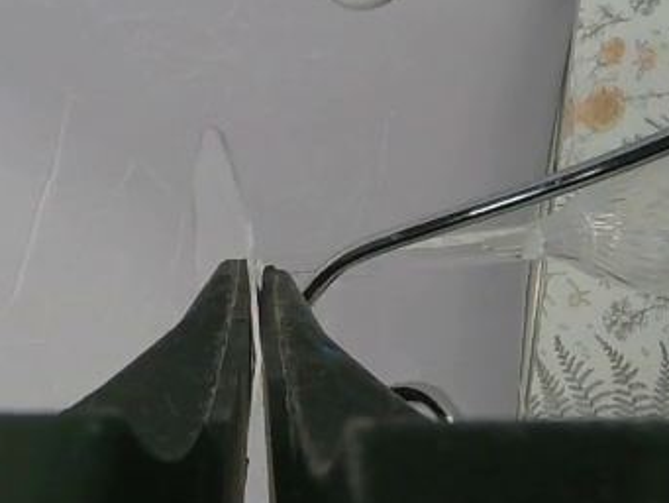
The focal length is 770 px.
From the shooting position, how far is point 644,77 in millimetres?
487

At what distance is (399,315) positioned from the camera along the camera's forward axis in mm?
518

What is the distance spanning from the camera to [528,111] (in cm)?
56.4

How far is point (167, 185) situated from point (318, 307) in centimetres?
12.7

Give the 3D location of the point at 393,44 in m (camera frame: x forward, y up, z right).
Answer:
(0.492, 0.133, 0.038)

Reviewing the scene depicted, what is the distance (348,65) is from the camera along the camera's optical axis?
1.559 ft

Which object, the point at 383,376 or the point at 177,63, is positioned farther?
the point at 383,376

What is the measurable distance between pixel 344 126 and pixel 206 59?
0.328ft

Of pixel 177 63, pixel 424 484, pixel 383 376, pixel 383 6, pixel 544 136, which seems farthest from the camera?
pixel 544 136

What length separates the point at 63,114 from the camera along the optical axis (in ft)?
1.253

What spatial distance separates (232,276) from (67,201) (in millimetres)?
284

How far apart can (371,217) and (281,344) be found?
0.400 m

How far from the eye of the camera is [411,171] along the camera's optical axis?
512mm

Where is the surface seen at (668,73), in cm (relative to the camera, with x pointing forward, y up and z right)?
(47.5, 10.8, 20.1)

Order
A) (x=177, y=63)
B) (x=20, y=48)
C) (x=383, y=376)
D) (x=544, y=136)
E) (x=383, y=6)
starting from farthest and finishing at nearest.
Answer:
(x=544, y=136) → (x=383, y=376) → (x=383, y=6) → (x=177, y=63) → (x=20, y=48)

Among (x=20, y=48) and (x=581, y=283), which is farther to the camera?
(x=581, y=283)

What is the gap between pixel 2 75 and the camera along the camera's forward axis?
14.25 inches

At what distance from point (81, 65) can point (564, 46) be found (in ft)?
1.192

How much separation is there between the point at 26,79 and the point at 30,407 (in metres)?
0.167

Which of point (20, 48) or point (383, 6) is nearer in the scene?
point (20, 48)

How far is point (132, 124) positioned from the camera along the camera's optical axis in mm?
404

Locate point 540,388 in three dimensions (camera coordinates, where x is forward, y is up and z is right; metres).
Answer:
(0.525, -0.088, 0.134)

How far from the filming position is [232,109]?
17.15 inches
